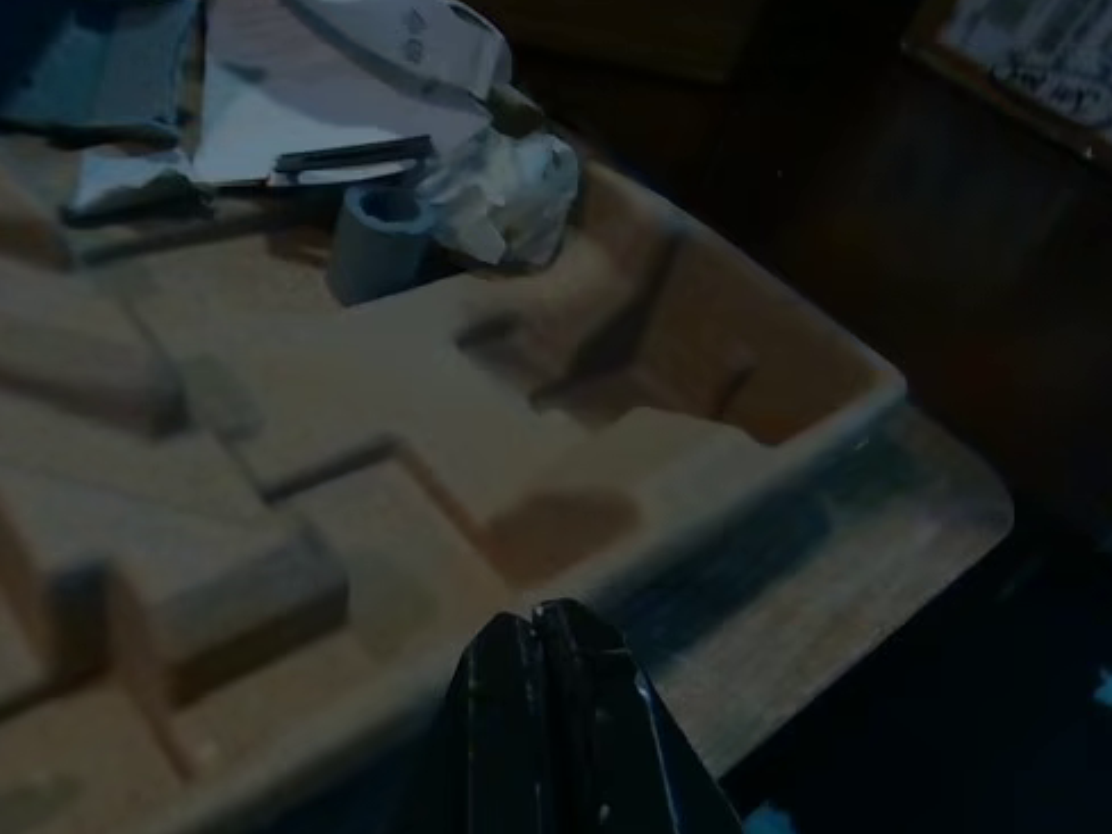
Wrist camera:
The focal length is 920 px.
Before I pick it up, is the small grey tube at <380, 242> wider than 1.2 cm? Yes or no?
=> yes
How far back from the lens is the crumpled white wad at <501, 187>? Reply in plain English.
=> It's roughly 27.6 cm from the lens.
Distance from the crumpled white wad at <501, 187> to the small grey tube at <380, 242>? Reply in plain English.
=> About 4.2 cm, straight-line.
